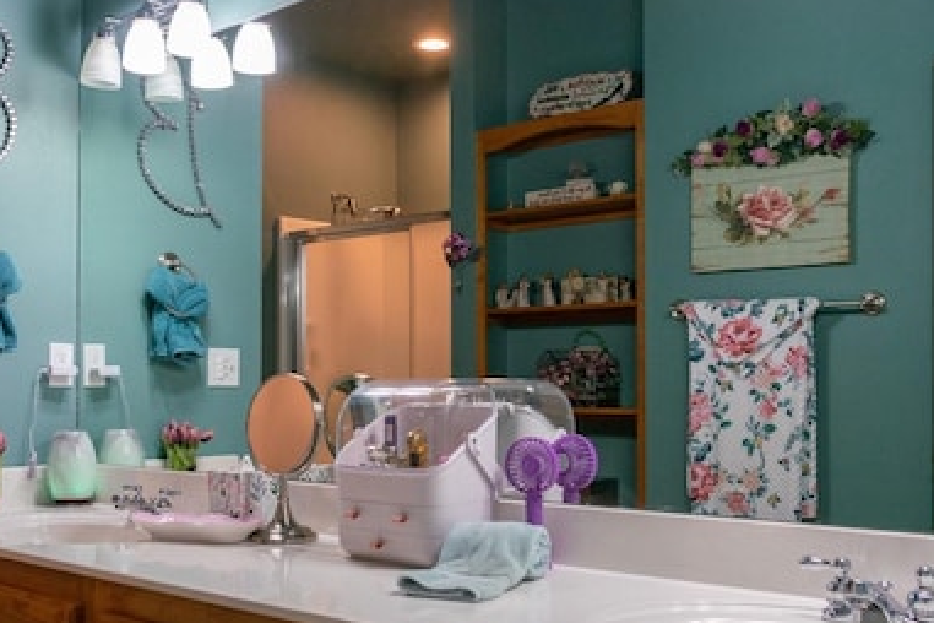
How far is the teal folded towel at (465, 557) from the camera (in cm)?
160.5
